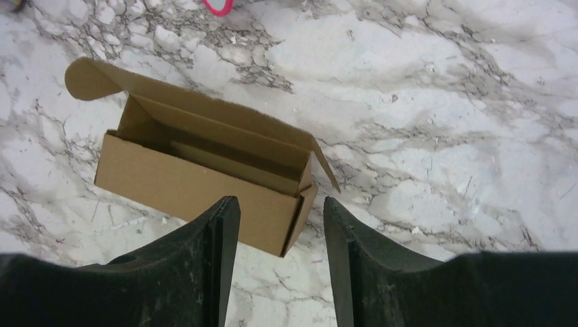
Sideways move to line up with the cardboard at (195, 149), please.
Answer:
The arm's lateral step to align the jaws with the cardboard is 9.9 cm to the left.
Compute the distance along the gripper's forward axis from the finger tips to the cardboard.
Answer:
Ignoring sideways offset, the cardboard is ahead of the fingertips along the gripper's pointing direction by 14.2 cm.
